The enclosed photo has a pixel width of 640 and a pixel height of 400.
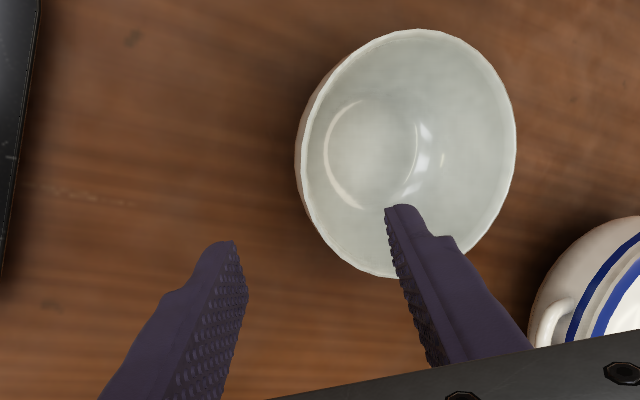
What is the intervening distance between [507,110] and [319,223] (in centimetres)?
12.5

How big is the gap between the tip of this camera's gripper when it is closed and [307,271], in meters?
0.136

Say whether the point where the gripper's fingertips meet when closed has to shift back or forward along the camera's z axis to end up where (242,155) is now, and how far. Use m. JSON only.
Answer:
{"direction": "forward", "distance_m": 0.103}

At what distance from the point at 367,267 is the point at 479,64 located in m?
0.124

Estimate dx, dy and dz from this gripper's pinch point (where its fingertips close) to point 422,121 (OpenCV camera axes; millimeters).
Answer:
(67, -70, 132)

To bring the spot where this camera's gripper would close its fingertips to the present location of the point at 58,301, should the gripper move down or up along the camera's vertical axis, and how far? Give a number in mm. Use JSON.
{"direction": "down", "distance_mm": 35}

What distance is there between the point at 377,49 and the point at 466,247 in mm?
121

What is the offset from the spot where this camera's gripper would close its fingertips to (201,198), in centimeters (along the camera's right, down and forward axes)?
(-6.6, -2.1, 9.9)

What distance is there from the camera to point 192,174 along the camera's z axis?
11.00 inches

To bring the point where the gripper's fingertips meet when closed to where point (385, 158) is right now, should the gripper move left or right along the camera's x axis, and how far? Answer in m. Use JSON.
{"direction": "right", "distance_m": 0.044}

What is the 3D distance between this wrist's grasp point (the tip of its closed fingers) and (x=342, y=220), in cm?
11.6

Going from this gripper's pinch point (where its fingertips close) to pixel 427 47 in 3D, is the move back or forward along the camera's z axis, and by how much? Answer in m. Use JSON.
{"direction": "forward", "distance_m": 0.083}

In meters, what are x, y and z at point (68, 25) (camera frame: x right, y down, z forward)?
(-0.123, -0.086, 0.244)

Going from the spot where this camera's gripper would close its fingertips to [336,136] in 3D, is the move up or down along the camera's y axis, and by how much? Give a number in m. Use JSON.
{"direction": "up", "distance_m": 0.058}

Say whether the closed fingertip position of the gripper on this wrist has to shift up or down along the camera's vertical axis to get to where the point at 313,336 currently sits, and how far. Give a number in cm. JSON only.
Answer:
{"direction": "down", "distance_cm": 7.1}

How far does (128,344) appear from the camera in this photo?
11.20 inches

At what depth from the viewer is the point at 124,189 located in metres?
0.268

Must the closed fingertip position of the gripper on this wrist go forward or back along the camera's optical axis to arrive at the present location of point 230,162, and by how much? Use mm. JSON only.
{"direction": "forward", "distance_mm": 101}

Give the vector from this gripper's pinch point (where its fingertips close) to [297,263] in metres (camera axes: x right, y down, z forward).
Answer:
(-0.012, 0.020, 0.129)

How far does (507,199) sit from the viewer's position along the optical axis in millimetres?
367
